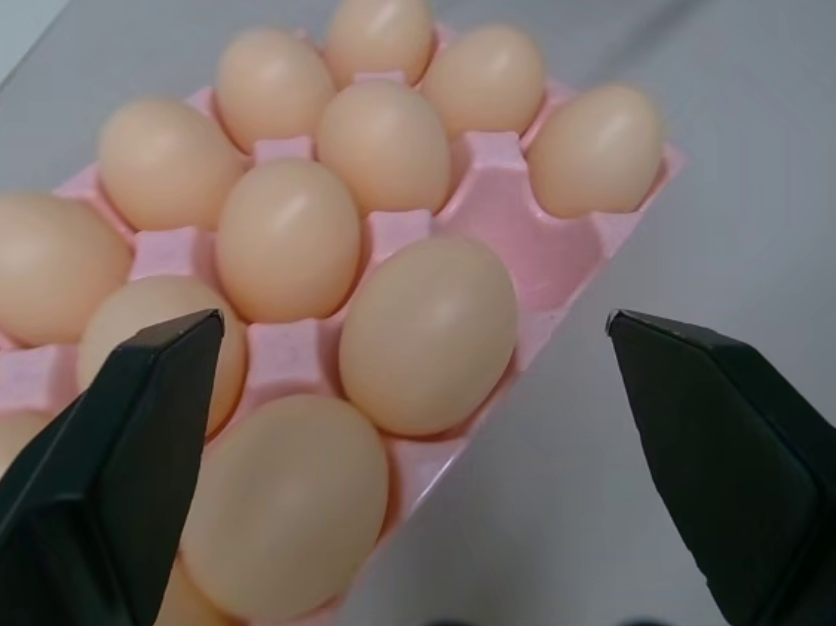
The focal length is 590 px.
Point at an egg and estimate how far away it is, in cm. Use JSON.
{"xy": [290, 503], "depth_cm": 10.7}
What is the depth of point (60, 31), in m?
0.261
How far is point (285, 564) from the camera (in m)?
0.106
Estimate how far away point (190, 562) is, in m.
0.110
